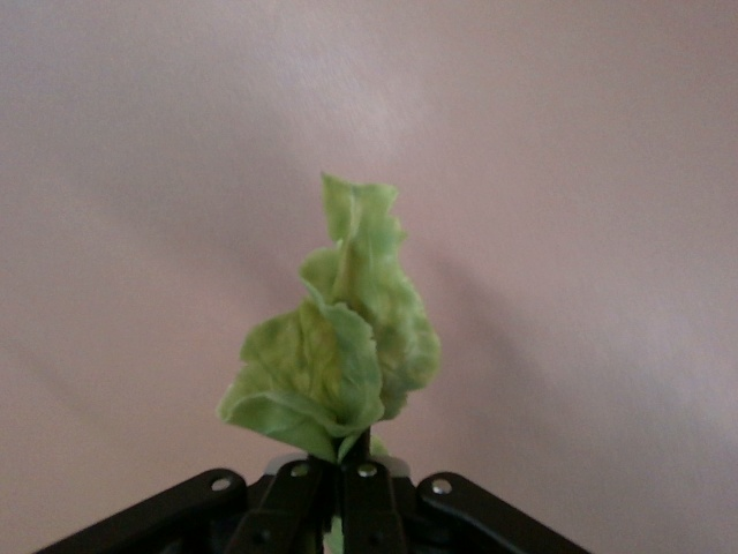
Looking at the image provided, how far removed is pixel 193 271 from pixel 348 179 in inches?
4.74

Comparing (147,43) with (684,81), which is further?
(147,43)

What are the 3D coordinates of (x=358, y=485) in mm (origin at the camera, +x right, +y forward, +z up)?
(-4, 111, -51)

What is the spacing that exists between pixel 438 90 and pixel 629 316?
168mm

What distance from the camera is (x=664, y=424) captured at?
0.256m

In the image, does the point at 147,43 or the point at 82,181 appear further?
the point at 82,181

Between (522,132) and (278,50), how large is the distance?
15.2 cm

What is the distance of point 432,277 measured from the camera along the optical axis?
268 millimetres

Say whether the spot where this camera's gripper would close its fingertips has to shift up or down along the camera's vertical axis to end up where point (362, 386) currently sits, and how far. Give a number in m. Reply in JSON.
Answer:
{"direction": "up", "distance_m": 0.026}

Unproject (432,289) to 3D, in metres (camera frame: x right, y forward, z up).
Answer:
(0.036, 0.269, -0.004)

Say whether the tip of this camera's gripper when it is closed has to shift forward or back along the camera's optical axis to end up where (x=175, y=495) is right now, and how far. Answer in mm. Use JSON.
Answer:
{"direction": "back", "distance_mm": 59}

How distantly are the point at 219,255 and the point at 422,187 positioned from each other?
13.7 centimetres

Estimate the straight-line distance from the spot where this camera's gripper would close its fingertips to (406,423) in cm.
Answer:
12.5

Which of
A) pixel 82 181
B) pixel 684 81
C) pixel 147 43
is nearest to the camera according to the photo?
pixel 684 81

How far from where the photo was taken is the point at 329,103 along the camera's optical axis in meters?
0.265

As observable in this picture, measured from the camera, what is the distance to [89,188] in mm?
299

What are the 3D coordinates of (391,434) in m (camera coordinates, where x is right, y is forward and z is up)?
(0.012, 0.285, -0.097)

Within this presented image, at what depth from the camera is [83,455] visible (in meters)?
0.328

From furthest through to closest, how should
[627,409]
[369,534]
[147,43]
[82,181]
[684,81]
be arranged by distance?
[82,181]
[147,43]
[627,409]
[684,81]
[369,534]

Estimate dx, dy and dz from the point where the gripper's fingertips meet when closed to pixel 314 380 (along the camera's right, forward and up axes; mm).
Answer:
(-9, -15, 29)

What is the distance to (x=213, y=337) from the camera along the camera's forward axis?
11.72 inches

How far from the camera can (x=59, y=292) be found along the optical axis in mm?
314

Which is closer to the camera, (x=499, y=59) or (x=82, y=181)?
(x=499, y=59)

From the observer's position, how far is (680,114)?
23.4 centimetres

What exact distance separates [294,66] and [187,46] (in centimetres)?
7.1

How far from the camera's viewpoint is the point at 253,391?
0.149 m

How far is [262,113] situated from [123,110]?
96 millimetres
